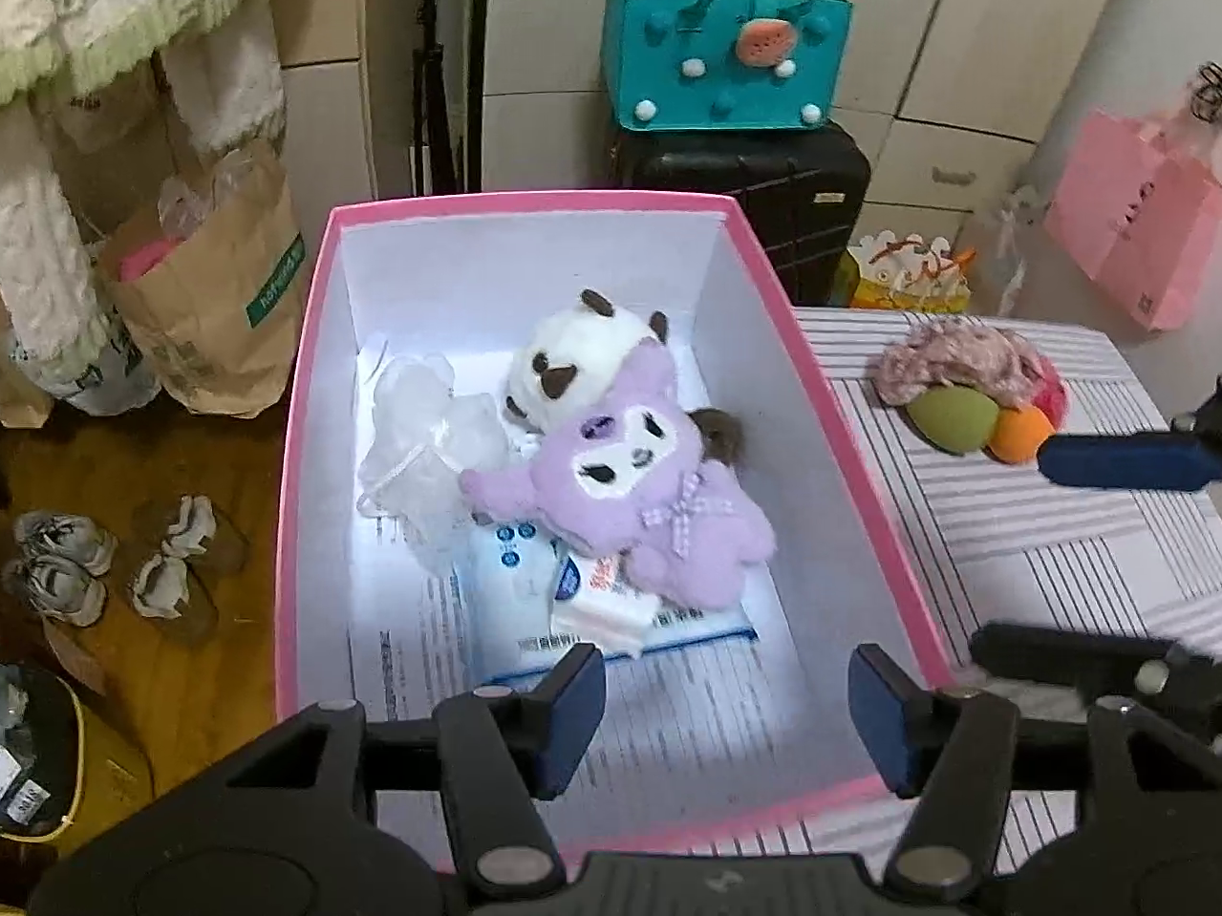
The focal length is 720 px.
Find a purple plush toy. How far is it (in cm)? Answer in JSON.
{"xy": [618, 479], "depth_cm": 26.9}
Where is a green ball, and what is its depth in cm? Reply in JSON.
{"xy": [958, 418], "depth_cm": 40.2}
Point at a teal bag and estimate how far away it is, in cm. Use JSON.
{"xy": [698, 43], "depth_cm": 71.7}
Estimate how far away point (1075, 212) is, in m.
1.011
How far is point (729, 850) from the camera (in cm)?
25.8
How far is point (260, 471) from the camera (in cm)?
99.7
